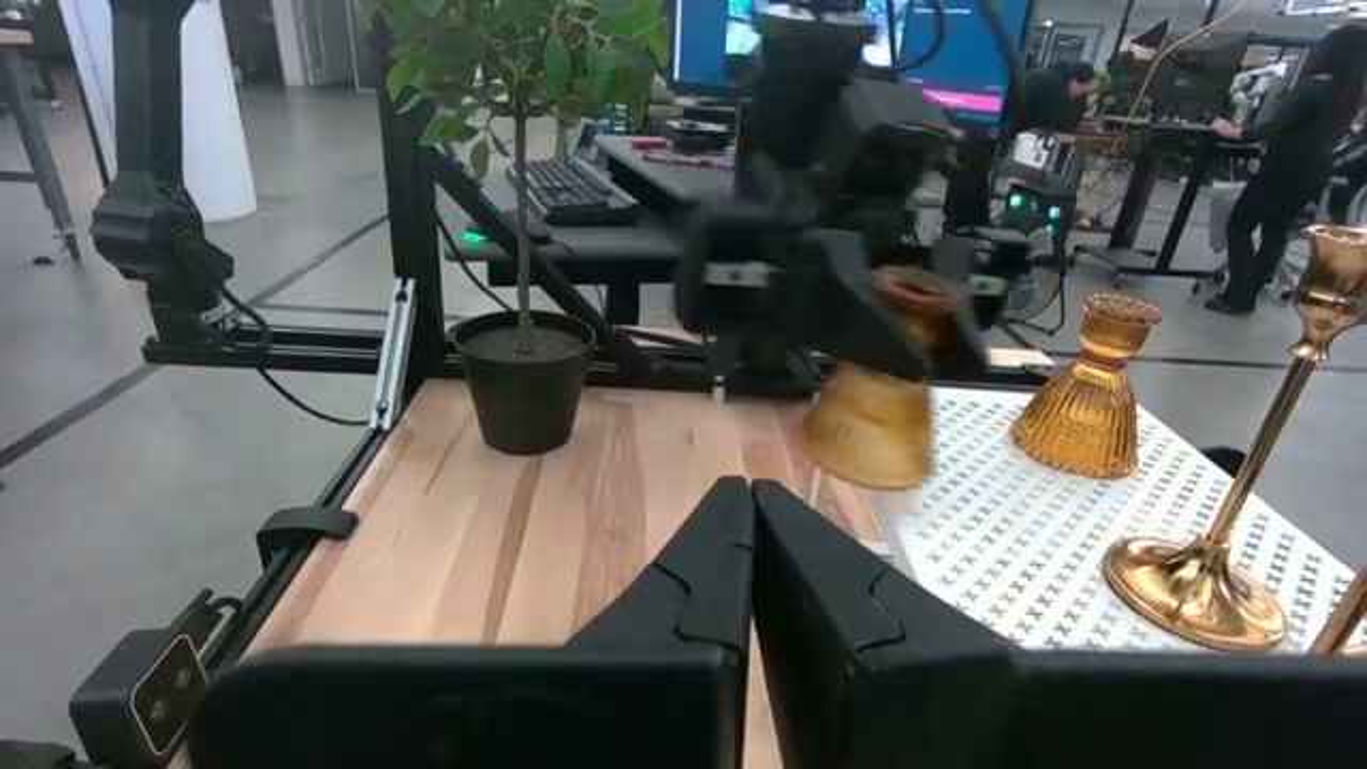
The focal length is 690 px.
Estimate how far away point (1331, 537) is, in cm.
213.3
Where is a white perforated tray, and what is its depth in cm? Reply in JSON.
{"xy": [1004, 535], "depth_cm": 32.3}
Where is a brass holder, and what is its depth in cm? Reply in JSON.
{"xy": [1180, 584], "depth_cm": 28.7}
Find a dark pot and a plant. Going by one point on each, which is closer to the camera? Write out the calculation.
Dark pot: pixel (524, 391), depth ≈ 56.8 cm
Plant: pixel (520, 60), depth ≈ 46.9 cm
Compare the depths: 46.9 < 56.8
Closer: plant
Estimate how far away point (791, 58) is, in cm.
34.7
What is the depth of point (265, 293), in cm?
311.5
